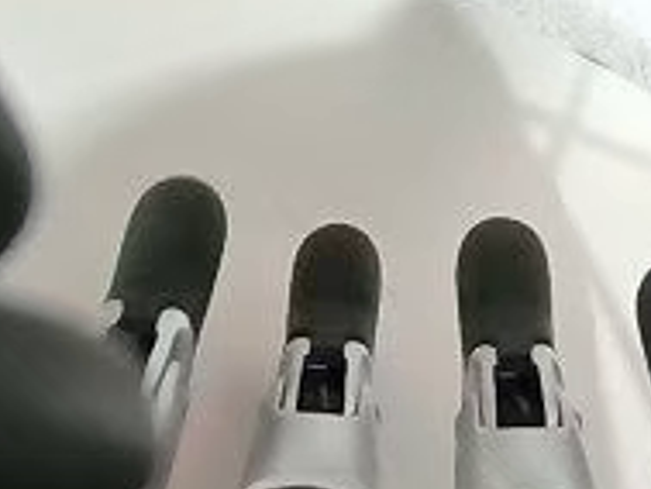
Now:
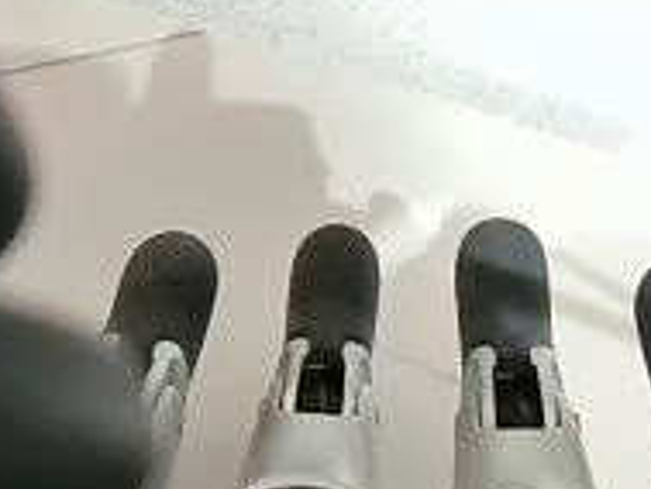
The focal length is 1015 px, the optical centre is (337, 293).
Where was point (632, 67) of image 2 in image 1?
out of view
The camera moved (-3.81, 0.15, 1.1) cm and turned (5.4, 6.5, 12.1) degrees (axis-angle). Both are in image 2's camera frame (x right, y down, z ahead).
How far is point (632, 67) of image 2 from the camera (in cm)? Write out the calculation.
Match in image 1: out of view, so can't triangulate
Estimated depth ≈ 50.8 cm
